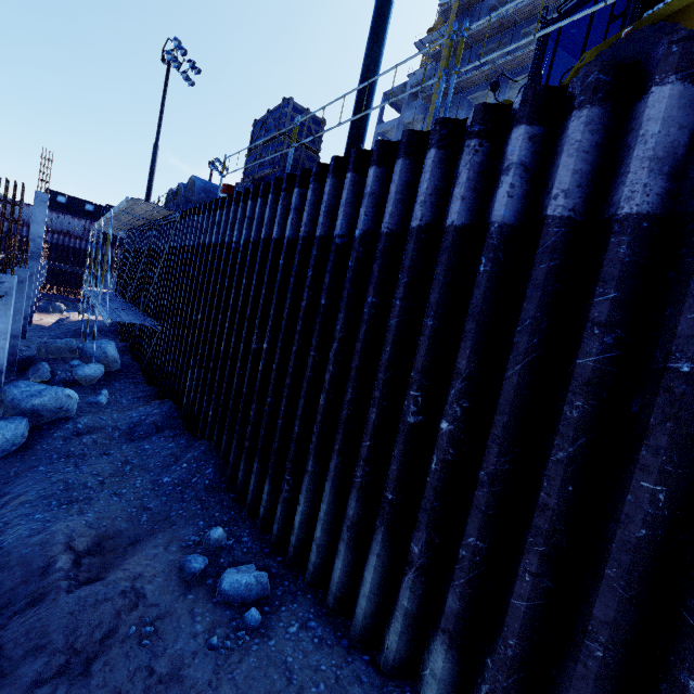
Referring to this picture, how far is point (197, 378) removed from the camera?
9.19 m

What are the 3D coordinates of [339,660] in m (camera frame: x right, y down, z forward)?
(-0.08, 3.41, 3.77)

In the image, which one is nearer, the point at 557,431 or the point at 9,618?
the point at 557,431

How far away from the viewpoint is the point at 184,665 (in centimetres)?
357

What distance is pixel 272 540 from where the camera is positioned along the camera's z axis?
5.57 m

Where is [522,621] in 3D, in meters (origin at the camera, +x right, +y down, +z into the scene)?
(1.39, 2.18, 2.76)

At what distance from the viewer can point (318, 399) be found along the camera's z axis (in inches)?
208

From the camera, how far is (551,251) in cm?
288

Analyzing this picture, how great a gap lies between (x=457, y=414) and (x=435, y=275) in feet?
4.82

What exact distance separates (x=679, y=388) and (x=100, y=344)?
16.4 metres

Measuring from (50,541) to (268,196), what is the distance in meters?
6.96

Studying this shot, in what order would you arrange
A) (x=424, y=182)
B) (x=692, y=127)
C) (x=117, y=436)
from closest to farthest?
(x=692, y=127), (x=424, y=182), (x=117, y=436)

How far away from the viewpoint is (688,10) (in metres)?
4.29

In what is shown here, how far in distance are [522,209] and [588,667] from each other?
11.7ft

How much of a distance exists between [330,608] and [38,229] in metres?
25.3

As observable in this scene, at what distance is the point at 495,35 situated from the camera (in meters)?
30.4

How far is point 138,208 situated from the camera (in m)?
12.8

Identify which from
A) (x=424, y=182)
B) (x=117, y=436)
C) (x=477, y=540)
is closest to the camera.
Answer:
(x=477, y=540)

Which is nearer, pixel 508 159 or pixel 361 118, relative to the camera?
pixel 508 159

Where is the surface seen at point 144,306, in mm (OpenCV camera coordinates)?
(-8715, -1752, 14953)

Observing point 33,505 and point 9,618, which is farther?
point 33,505

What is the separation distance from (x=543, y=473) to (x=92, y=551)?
249 inches

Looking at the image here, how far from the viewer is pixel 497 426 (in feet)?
10.0
